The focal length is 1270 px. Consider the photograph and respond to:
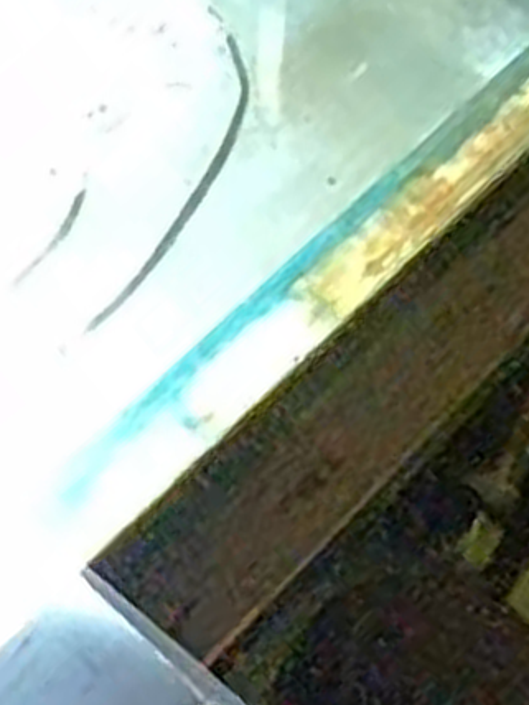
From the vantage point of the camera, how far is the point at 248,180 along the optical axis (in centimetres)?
57.2

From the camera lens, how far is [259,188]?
1.870 feet

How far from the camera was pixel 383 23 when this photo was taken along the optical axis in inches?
24.64

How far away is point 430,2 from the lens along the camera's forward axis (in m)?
0.632

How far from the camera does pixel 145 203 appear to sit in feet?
1.888

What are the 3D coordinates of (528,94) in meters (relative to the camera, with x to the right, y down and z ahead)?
(0.077, -0.076, 0.375)

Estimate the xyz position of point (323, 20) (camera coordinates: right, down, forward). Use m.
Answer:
(0.029, -0.164, 0.621)

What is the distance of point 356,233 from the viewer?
1.131 feet

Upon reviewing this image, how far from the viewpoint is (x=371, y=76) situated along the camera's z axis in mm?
604

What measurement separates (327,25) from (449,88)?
67 millimetres

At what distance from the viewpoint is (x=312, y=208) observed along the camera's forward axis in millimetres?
565

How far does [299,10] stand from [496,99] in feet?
0.878

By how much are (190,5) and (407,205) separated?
0.281 meters

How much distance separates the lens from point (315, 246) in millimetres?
343

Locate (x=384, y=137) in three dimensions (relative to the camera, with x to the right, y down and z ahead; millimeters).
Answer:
(55, -99, 584)
